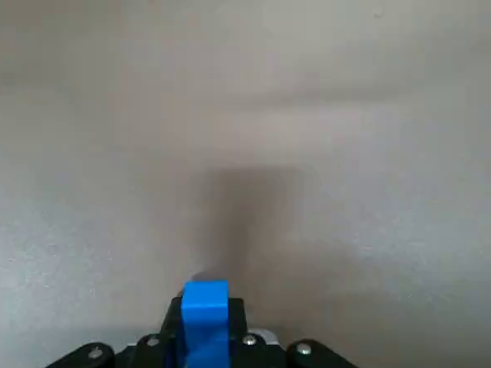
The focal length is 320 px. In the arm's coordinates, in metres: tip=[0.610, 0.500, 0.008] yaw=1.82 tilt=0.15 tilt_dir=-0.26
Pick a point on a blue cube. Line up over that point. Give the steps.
Blue cube: pixel (206, 325)
Going straight down, the gripper lands at: (210, 311)
Offset right in the picture ~ 0.003 m
Offset up in the picture ~ 0.011 m, after correcting for the viewing angle (in raw pixels, the point is below the landing spot)
Picture right, in the arm's axes = (cos(yaw), sin(yaw)) = (cos(1.82), sin(1.82)) = (-0.247, 0.969)
Picture up, in the arm's axes = (-sin(yaw), cos(yaw)) = (-0.969, -0.247)
Move = offset right * picture right + offset up * picture up = 0.003 * (-0.247, 0.969) + 0.011 * (-0.969, -0.247) = (-0.011, 0.000) m
Target = tip + move = (0.610, 0.500) + (-0.011, 0.000) = (0.599, 0.500) m
Distance to move = sqrt((-0.011)**2 + 0.000**2) = 0.011 m
Already lined up (within 0.02 m)? 0.011 < 0.02, so yes
